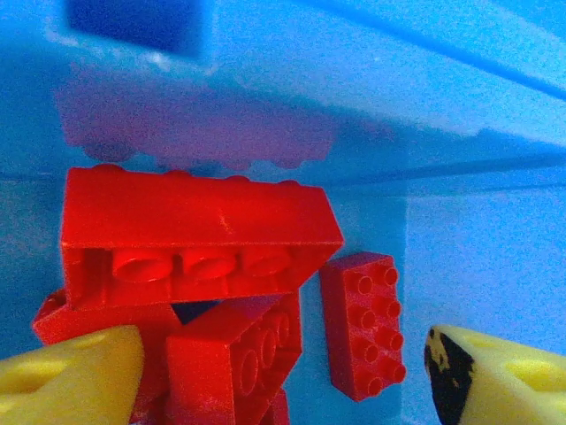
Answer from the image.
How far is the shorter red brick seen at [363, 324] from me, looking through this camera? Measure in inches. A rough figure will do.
around 6 inches

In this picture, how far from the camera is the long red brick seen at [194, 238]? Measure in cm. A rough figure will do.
around 7 centimetres

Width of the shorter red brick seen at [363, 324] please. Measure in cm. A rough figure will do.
around 4 centimetres

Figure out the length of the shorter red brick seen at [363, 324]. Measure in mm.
around 66 millimetres

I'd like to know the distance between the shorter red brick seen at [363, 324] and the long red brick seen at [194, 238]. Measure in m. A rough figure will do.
around 0.11 metres

